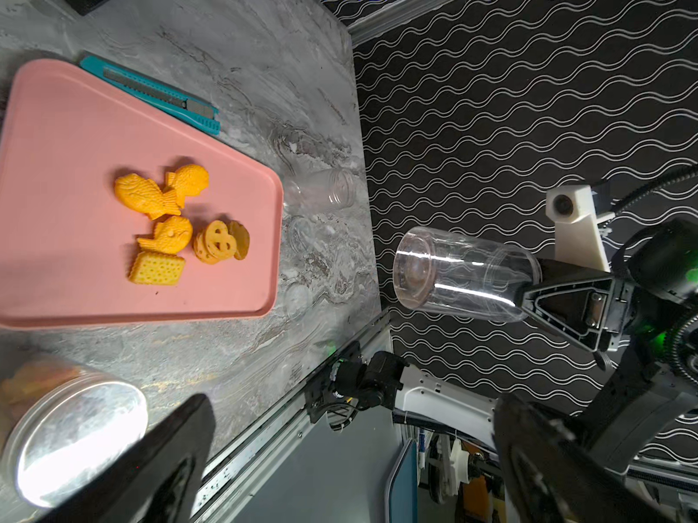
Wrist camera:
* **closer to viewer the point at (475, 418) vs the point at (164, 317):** the point at (164, 317)
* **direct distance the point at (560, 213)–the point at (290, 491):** 21.7 inches
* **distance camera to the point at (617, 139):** 21.8 inches
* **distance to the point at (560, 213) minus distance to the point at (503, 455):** 7.4 inches
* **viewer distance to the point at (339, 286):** 25.9 inches
